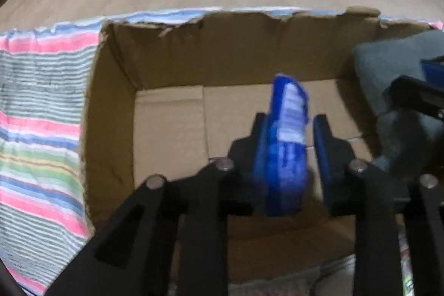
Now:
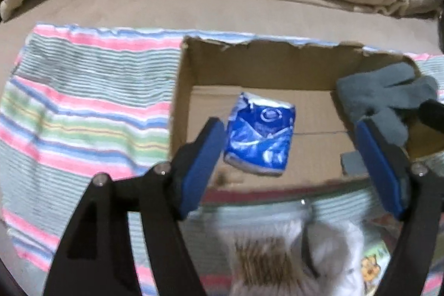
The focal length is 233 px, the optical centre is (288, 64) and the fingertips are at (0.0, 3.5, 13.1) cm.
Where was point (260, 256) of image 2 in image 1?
out of view
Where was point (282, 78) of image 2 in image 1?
[261, 68]
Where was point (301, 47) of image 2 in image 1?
[286, 20]
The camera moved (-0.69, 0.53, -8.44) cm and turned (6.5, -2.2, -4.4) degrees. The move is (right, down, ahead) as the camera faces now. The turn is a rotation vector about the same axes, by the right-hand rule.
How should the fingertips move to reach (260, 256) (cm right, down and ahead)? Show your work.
Same point in image 1: out of view, so can't triangulate
Estimated depth ~ 12.3 cm
Right of the camera ~ -2.0 cm
Down from the camera ~ 13.7 cm
From the fingertips = (right, down, depth) - fingertips = (-2.0, 13.7, 12.3) - (0.0, 3.5, 13.1) = (-2.0, 10.2, -0.8) cm
Between the fingers? no
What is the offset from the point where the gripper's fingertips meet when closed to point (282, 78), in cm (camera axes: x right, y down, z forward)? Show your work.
Same point in image 1: (261, 68)
Lens distortion: small
Without the rotation = (261, 68) rotated by (-6.5, 2.2, 4.4) degrees = (269, 93)
Parallax in y = 93 - 78 = 15 px
Pixels from centre = 93 - 64 = 29 px
Depth = (focal length * move down - pixels from centre * move ahead) / parallax = (233 * 0.53 - 29 * (-8.44)) / 15 = (123.49 - (-244.76)) / 15 = 368.25 / 15 = 24.6 cm
Right of the camera = (x - centre x) * depth / focal length = (282 - 288) * 24.6 / 233 = -0.6 cm
Down from the camera = (y - centre y) * depth / focal length = (78 - 64) * 24.6 / 233 = 1.5 cm
From the fingertips = (right, down, depth) - fingertips = (-0.6, 1.5, 24.6) - (0.0, 3.5, 13.1) = (-0.6, -2.0, 11.5) cm
Between the fingers? no
